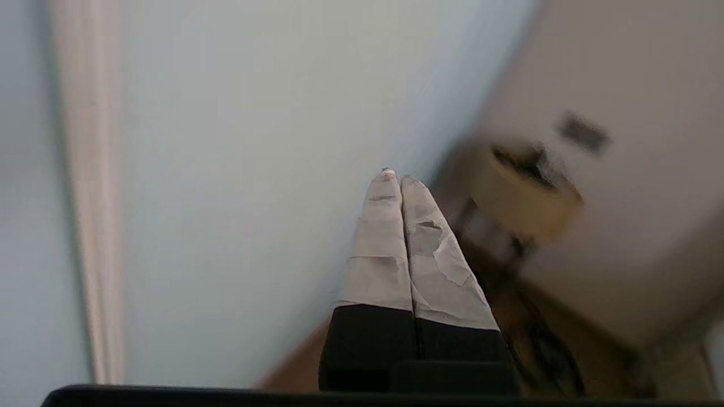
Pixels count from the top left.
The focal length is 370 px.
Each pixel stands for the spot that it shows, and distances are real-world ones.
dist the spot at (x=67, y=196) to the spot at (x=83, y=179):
19 mm
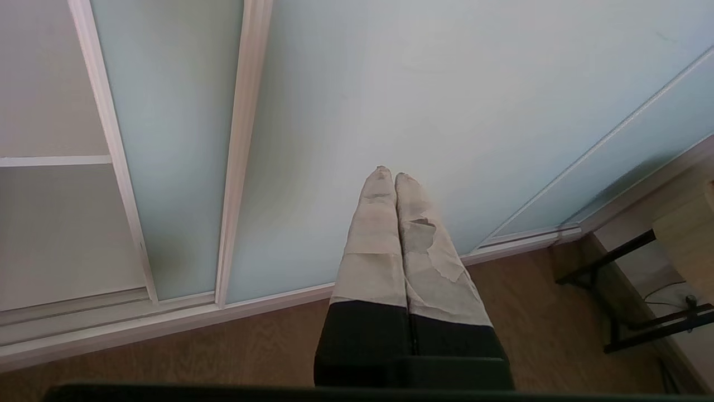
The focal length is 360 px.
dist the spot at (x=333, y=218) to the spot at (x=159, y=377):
549 mm
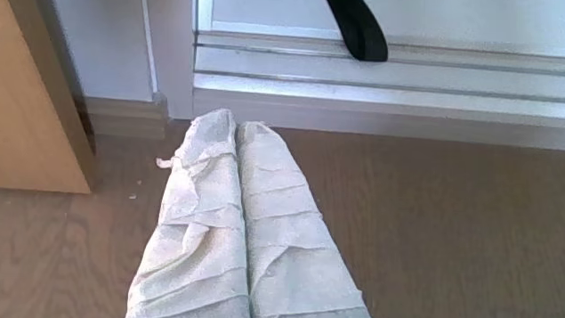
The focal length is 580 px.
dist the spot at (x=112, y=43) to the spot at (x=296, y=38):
277 mm
